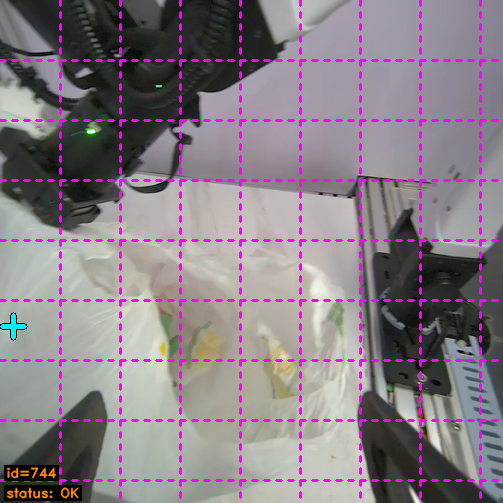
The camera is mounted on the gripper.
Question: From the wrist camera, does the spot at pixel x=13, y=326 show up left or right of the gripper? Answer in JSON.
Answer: {"estimate": "left"}

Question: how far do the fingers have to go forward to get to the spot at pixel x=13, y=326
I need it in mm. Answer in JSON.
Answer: {"estimate_mm": 77}

